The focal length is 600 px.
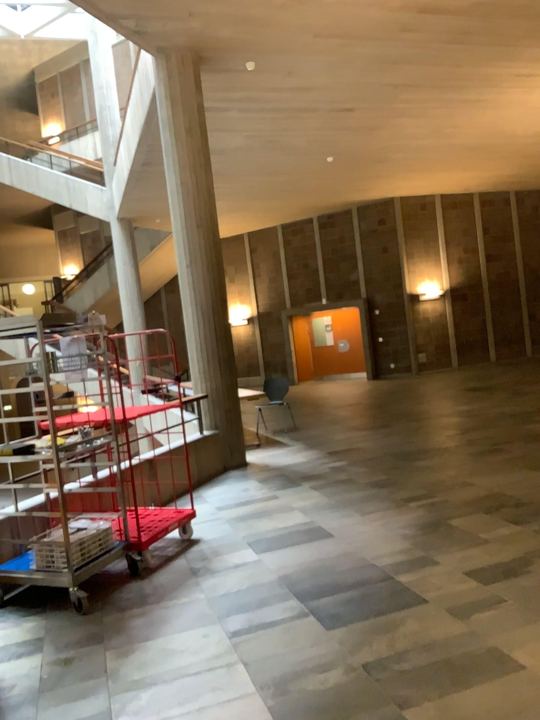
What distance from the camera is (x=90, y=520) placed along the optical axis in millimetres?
4156

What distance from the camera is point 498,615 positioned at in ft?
9.59

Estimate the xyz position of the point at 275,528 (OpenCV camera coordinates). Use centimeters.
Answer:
(3, 130, 461)

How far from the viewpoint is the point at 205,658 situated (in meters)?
2.84

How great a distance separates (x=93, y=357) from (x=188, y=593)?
167 cm

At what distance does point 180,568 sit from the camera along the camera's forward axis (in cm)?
403

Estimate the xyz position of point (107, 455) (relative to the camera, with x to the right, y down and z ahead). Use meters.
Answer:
(-1.17, 0.70, 4.30)

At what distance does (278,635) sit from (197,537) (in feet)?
5.78

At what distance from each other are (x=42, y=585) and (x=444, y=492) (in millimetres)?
3089

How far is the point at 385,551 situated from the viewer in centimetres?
390

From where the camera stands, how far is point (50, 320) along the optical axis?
4.16m

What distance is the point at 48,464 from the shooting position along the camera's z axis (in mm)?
4219

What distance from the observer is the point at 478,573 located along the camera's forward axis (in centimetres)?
340

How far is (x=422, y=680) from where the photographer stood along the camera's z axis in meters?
2.48

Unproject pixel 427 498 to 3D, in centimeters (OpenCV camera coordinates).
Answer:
(126, 112, 485)

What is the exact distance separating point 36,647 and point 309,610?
4.76 ft

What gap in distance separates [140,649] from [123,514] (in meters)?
1.46
